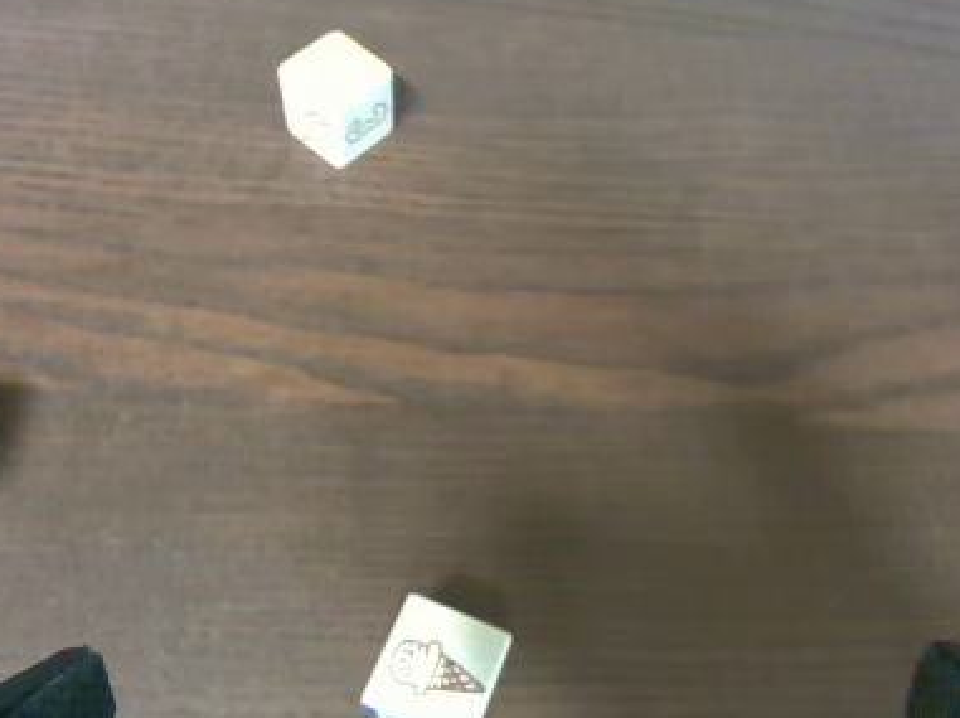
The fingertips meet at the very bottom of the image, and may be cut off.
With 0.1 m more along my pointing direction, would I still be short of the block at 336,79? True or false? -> True.
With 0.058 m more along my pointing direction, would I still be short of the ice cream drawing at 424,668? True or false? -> True.
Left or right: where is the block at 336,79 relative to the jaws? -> left
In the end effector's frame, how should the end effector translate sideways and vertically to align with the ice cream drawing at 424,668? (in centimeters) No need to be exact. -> left 2 and down 7
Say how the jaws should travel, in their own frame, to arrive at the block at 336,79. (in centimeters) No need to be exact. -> left 6, up 6 and forward 24
